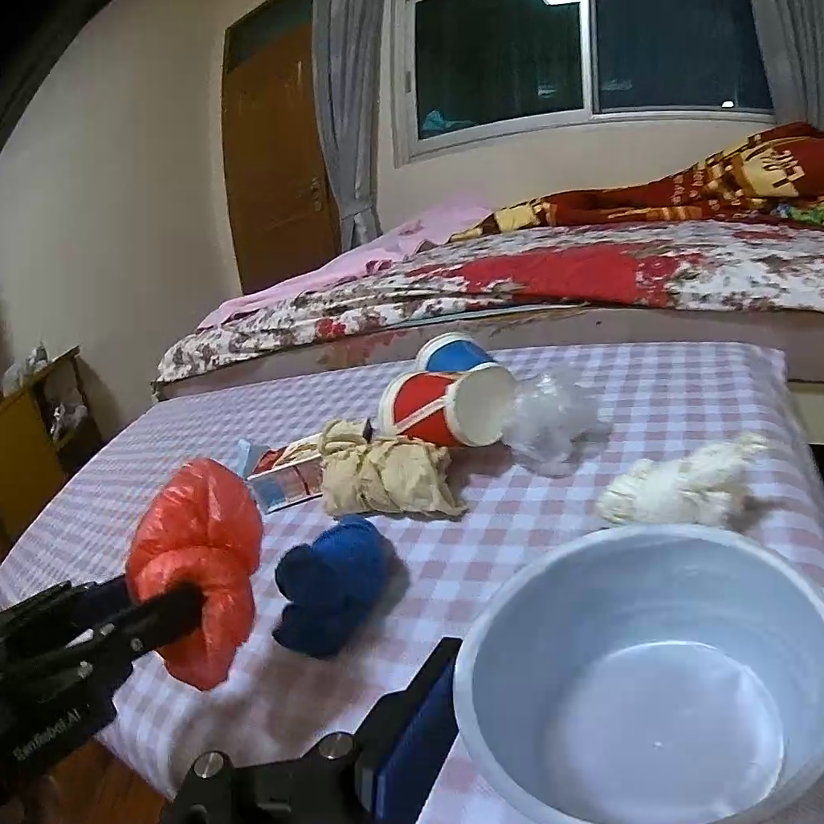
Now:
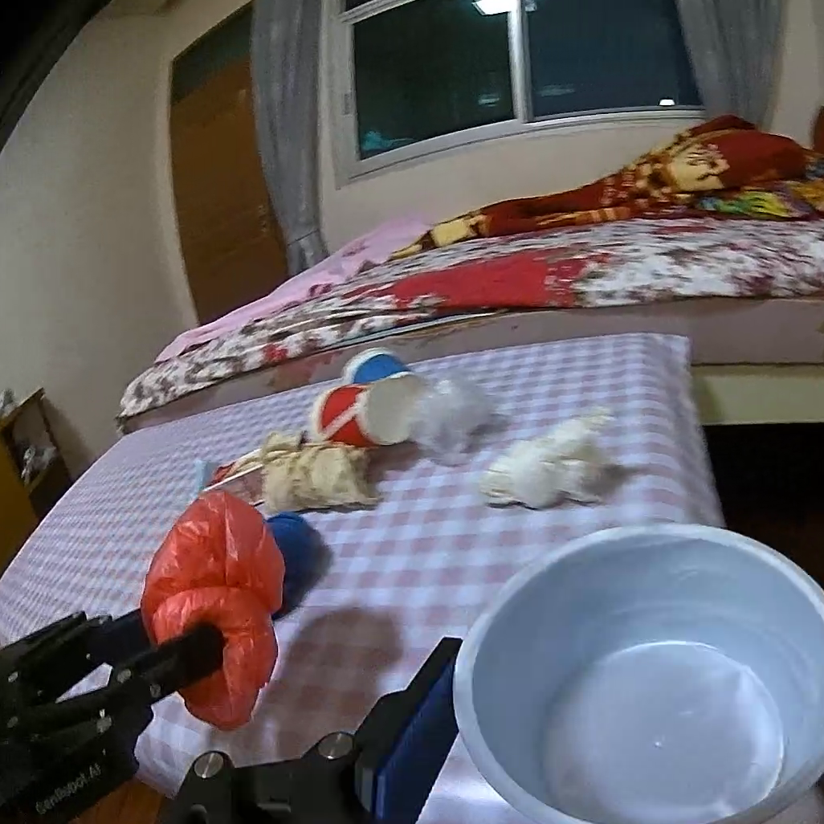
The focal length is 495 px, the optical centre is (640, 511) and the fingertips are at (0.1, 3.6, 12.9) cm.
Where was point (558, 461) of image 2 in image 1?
[703, 492]
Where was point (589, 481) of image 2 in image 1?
[731, 516]
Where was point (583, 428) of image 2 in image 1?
[733, 456]
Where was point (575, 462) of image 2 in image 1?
[720, 495]
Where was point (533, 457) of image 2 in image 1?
[672, 484]
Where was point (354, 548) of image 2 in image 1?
[440, 569]
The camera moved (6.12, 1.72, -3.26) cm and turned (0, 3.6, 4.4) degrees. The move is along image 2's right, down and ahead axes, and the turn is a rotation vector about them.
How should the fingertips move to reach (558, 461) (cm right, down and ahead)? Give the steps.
In image 1: (703, 492)
Lens distortion: small
Without the rotation = (703, 492) rotated by (0, -3.6, -4.4) degrees = (670, 489)
Parallax in x = 670 - 558 = 112 px
Pixels from centre = 670 - 640 = 30 px
Depth = (focal length * move right - pixels from centre * move ahead) / parallax = (495 * 6.12 - 30 * (-3.26)) / 112 = (3029.4 - (-97.8)) / 112 = 3127.2 / 112 = 27.9 cm
Right of the camera = (x - centre x) * depth / focal length = (558 - 640) * 27.9 / 495 = -4.6 cm
Down from the camera = (y - centre y) * depth / focal length = (461 - 511) * 27.9 / 495 = -2.8 cm
Offset = (right, down, depth) - fingertips = (-4.6, -2.8, 27.9) - (0.1, 3.6, 12.9) = (-4.7, -6.4, 15.0) cm
Is that point where the fingertips would close? no
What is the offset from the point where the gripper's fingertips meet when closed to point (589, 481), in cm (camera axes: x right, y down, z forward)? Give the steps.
In image 1: (731, 516)
Lens distortion: small
Without the rotation = (731, 516) rotated by (0, -3.6, -4.4) degrees = (699, 510)
Parallax in x = 699 - 589 = 110 px
Pixels from centre = 699 - 640 = 59 px
Depth = (focal length * move right - pixels from centre * move ahead) / parallax = (495 * 6.12 - 59 * (-3.26)) / 110 = (3029.4 - (-192.34)) / 110 = 3221.74 / 110 = 29.3 cm
Right of the camera = (x - centre x) * depth / focal length = (589 - 640) * 29.3 / 495 = -3.0 cm
Down from the camera = (y - centre y) * depth / focal length = (481 - 511) * 29.3 / 495 = -1.8 cm
Offset = (right, down, depth) - fingertips = (-3.0, -1.8, 29.3) - (0.1, 3.6, 12.9) = (-3.1, -5.4, 16.4) cm
Is that point where the fingertips would close? no
